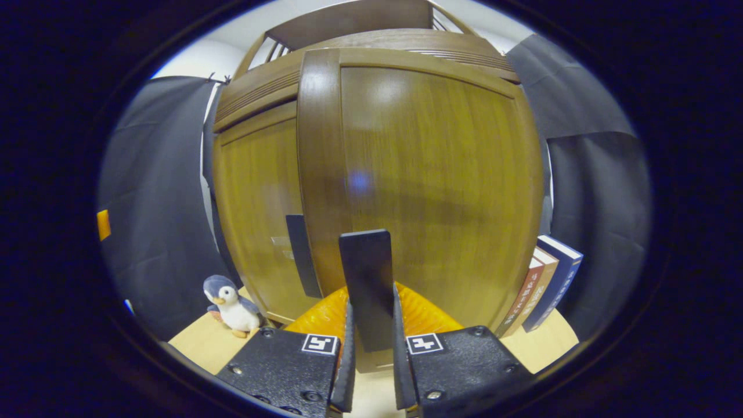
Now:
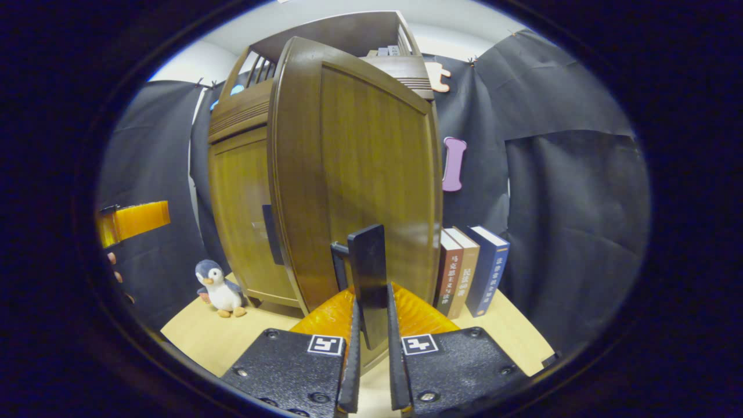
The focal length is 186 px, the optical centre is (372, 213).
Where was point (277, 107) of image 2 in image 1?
moved
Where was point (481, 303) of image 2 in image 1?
[540, 319]
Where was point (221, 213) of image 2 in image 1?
[230, 221]
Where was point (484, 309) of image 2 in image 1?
[539, 324]
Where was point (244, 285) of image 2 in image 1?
[262, 305]
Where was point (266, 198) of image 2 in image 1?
[293, 201]
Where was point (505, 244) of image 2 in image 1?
[579, 256]
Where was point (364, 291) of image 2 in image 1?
on the gripper
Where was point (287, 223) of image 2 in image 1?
moved
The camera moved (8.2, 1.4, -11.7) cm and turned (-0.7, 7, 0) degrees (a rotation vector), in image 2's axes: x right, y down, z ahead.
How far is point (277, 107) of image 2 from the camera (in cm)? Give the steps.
Same point in image 1: it moved, so can't triangulate
Depth: about 10.2 cm
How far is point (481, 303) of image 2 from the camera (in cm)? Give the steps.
Same point in image 1: (540, 319)
Lens distortion: too large to triangulate
Depth: about 40.3 cm
